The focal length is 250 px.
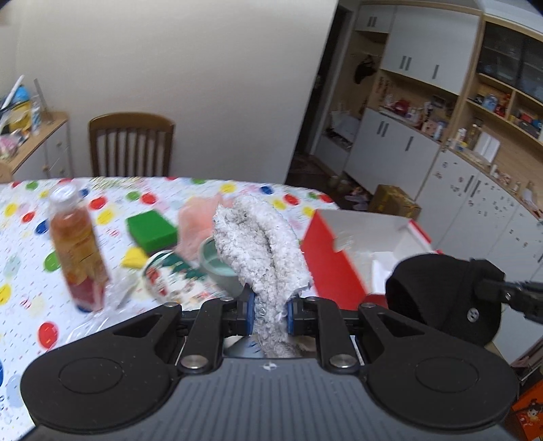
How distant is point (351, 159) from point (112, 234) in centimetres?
264.2

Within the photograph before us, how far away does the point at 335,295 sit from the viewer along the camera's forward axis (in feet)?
1.265

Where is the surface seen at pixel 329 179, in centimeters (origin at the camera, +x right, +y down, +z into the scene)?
(71.0, -54.5, 289.6)

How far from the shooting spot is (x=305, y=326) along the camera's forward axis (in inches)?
3.78

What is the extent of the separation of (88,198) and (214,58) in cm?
91.3

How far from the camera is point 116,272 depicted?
36.7 centimetres

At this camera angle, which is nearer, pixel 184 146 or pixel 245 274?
pixel 245 274

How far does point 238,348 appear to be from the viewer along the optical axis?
0.318 meters

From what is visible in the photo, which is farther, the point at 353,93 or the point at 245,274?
the point at 353,93

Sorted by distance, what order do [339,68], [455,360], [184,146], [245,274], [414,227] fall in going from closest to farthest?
[455,360] < [245,274] < [414,227] < [184,146] < [339,68]

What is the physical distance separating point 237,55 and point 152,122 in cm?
52.2

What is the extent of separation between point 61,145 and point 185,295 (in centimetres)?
109.9

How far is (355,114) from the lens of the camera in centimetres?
273.2

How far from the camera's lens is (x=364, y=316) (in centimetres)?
8.4

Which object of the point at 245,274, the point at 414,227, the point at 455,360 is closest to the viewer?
the point at 455,360

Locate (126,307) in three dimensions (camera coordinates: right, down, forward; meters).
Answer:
(-0.213, 0.122, 0.323)

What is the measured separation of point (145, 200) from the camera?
541 mm

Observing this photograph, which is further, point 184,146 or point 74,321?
point 184,146

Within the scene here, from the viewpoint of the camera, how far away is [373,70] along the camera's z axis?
247.6 centimetres

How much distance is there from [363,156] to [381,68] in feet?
3.266

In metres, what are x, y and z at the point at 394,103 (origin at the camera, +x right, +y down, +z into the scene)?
(1.364, -1.336, 2.291)

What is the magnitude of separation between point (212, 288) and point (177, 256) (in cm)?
7.7

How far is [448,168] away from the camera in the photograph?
1617mm
